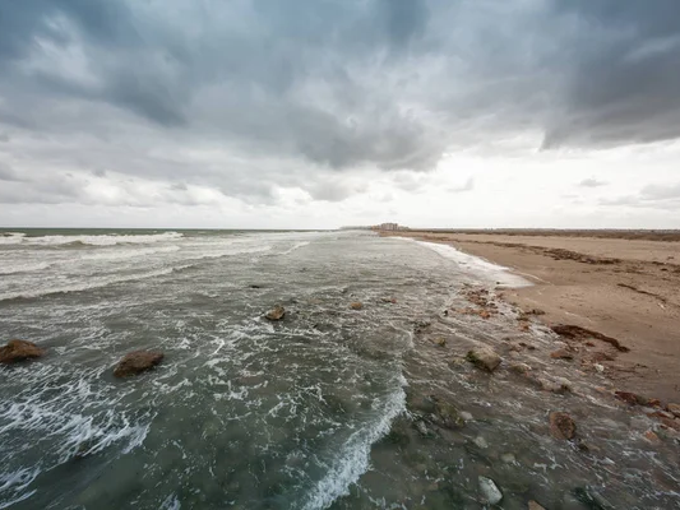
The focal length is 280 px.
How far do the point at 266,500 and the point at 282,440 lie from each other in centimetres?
108

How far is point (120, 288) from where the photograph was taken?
48.5ft

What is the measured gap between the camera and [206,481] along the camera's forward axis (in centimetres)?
393

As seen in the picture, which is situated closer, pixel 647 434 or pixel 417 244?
pixel 647 434

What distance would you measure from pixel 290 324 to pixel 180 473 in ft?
20.7

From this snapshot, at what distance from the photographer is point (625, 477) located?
4206 mm

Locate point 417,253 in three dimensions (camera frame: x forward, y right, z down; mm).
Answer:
(36241, 9785, -101)

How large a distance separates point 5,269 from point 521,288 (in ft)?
111

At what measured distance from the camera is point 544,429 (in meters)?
5.15

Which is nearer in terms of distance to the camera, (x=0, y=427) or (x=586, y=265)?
(x=0, y=427)

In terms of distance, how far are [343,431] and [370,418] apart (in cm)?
61

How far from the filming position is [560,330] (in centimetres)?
965

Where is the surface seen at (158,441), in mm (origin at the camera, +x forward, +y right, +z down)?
(4688, -3187, 3291)

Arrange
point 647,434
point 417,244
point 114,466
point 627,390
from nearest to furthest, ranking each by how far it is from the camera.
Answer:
1. point 114,466
2. point 647,434
3. point 627,390
4. point 417,244

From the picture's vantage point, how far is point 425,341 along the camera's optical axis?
882 cm

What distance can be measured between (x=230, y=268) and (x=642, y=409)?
22399 mm

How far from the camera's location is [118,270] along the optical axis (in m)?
20.1

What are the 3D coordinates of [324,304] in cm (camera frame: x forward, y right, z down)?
(1282, -76, 232)

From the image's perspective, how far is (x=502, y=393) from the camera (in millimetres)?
6199

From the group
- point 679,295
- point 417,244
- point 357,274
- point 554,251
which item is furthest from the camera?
point 417,244

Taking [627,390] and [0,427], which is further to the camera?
[627,390]

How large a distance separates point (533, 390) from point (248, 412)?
611 centimetres

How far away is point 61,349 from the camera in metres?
7.81
